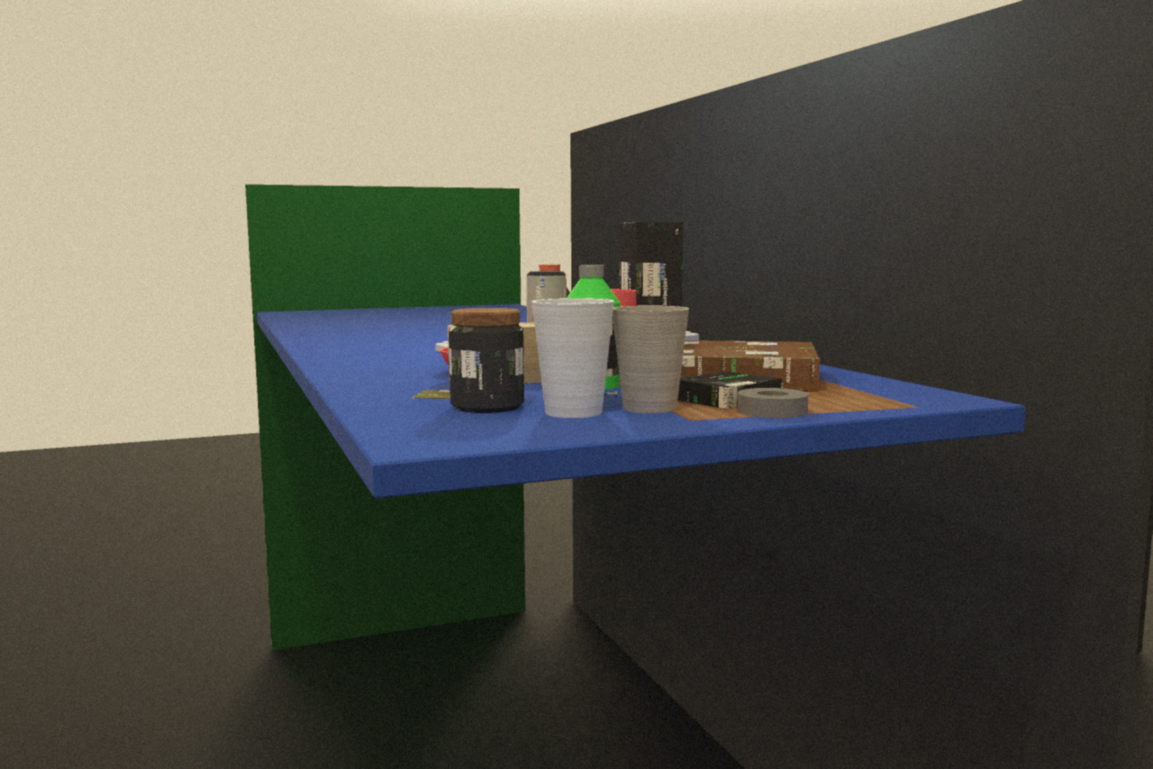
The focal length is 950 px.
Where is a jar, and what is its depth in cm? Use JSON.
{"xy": [486, 360], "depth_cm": 95.7}
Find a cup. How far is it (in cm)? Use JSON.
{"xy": [573, 354], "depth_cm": 92.6}
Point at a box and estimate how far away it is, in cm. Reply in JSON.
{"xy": [721, 388], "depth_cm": 98.5}
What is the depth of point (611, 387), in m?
1.124
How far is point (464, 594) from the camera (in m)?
2.675
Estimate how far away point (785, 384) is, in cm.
109.8
